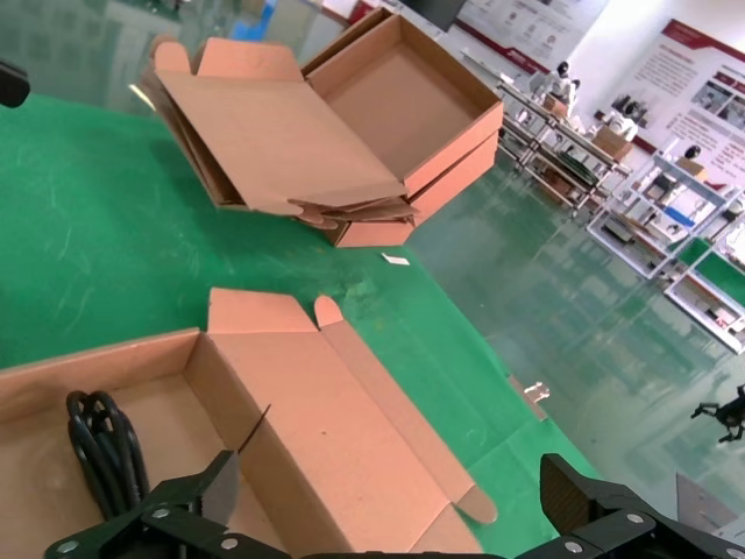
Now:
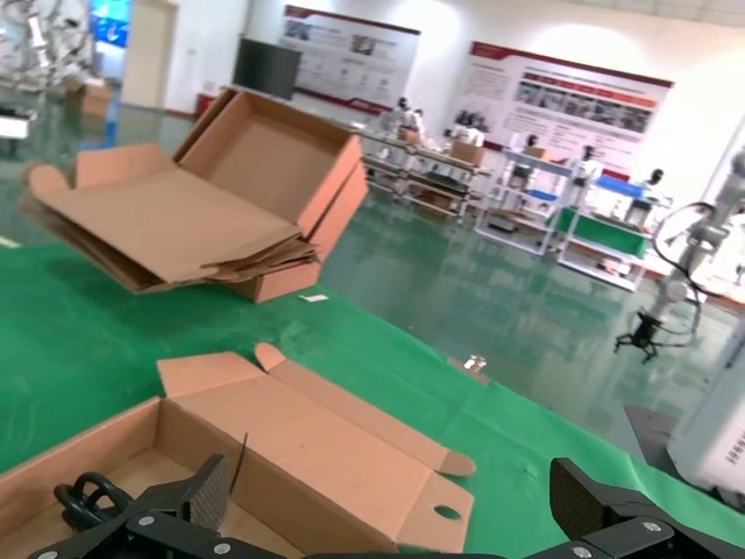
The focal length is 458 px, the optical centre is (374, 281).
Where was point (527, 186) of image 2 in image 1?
[665, 201]
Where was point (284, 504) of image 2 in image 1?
[282, 492]
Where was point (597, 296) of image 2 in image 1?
[693, 343]
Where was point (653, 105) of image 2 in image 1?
out of view
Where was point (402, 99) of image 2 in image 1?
[563, 64]
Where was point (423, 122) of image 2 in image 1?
[575, 96]
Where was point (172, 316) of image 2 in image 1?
[249, 235]
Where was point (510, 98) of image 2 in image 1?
[687, 97]
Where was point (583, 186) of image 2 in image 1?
[732, 222]
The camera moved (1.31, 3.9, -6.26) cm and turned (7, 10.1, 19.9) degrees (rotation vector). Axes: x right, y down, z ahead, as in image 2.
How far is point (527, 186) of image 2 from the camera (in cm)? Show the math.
Match in image 1: (665, 201)
Lens distortion: small
Without the rotation = (665, 201) rotated by (-7, -10.1, -19.9) degrees = (529, 190)
Parallax in y = 190 - 186 = 4 px, too small to triangulate
Depth by eye ≈ 549.2 cm
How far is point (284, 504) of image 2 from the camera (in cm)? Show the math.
Match in image 1: (282, 492)
Lens distortion: small
Without the rotation = (282, 492) rotated by (-7, -10.1, -19.9) degrees = (284, 610)
Parallax in y = 610 - 504 = 106 px
Pixels from centre = 610 - 281 = 329 px
Depth = (focal length * move down - pixels from centre * move ahead) / parallax = (458 * 3.9 - 329 * (-6.26)) / 106 = (1786.2 - (-2059.54)) / 106 = 3845.74 / 106 = 36.3 cm
